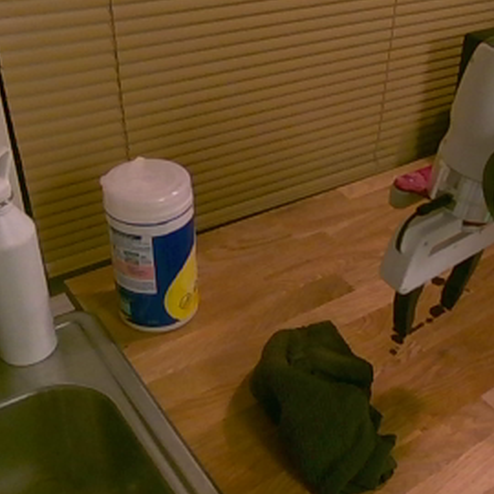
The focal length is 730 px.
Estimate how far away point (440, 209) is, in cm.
72.0
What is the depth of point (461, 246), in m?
0.776
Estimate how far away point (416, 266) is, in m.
0.722
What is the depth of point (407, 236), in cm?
70.7
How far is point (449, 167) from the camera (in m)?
0.718
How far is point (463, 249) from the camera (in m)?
0.785
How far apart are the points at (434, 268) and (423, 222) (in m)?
0.066
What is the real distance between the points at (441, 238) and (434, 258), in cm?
2.6
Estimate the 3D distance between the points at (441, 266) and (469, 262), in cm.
9.3
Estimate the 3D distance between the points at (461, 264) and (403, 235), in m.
0.177
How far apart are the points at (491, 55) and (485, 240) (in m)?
0.236
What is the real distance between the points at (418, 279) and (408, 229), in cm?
6.6
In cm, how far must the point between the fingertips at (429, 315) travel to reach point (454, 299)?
4.1
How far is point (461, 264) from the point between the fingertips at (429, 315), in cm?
7.3
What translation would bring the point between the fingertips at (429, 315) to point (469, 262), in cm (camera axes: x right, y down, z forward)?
4.5, -6.4, -1.8
